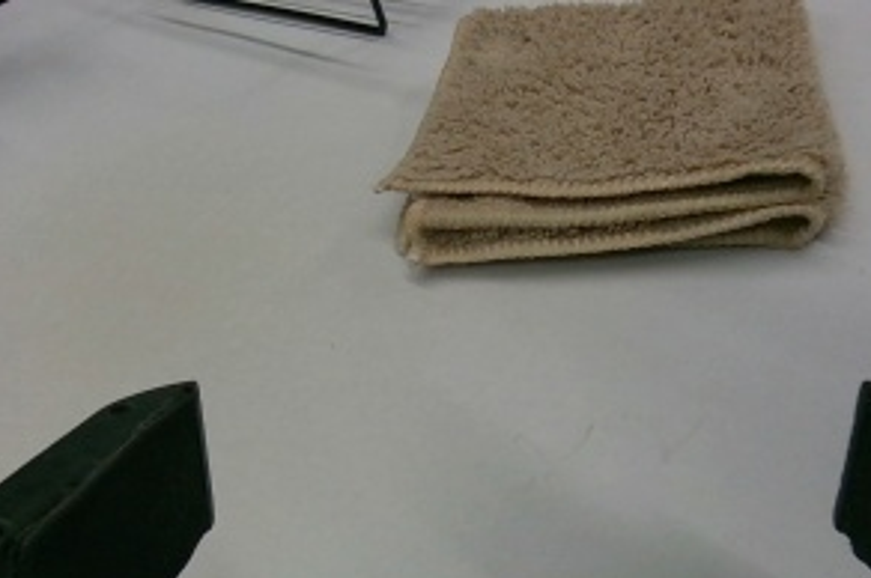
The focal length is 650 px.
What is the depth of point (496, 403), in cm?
16.7
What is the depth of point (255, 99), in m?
0.31
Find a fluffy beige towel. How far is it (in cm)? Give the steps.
Location: (627, 129)
Edge pixels: (416, 138), (827, 117)
Size in the image = sqrt((827 - 416)**2 + (138 - 117)**2) = 412 px
Real size ~ 12.4 cm
Depth = focal length * real size / size in the image = 650 * 12.4 / 412 = 19.6 cm
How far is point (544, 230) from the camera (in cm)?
18.8
